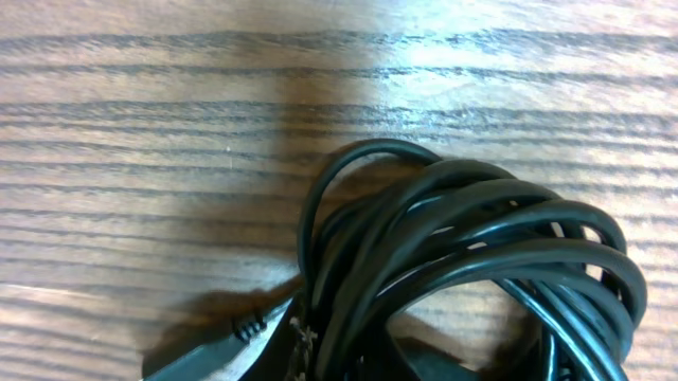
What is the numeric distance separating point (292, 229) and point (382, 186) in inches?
1.18

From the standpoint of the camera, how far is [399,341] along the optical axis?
114 mm

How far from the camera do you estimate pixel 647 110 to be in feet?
0.325

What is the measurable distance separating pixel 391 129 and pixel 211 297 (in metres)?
0.077

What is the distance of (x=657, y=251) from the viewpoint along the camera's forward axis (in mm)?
109

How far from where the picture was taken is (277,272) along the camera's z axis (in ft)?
0.355

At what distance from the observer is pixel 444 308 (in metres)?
0.112

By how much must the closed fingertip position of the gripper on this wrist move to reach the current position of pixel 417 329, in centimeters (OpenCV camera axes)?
(2.7, 1.2, 1.9)

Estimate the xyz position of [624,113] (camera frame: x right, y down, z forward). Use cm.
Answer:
(8.3, -2.3, 9.9)

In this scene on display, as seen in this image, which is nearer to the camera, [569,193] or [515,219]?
[515,219]

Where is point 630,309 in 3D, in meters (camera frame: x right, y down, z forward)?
(0.082, 0.033, 0.096)

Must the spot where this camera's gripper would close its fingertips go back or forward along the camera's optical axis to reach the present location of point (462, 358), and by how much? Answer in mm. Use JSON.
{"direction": "forward", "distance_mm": 21}

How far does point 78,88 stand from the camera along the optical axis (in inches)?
3.71

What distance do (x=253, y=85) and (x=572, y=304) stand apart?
0.349ft

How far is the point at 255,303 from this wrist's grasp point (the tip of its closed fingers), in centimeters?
3.0

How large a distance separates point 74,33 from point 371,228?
0.309 feet

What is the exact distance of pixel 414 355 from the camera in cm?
11.2

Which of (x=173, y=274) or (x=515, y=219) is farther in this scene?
(x=173, y=274)

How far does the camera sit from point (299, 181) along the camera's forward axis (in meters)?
0.102

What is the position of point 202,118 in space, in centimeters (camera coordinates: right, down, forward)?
(-3.9, -2.1, 9.7)

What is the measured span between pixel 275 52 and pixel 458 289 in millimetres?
91

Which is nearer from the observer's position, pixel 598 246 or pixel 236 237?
pixel 598 246

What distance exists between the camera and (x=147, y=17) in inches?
3.56

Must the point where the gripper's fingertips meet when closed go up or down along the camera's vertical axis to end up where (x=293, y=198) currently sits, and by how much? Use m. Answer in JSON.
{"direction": "up", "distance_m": 0.032}

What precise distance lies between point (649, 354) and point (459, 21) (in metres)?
0.130
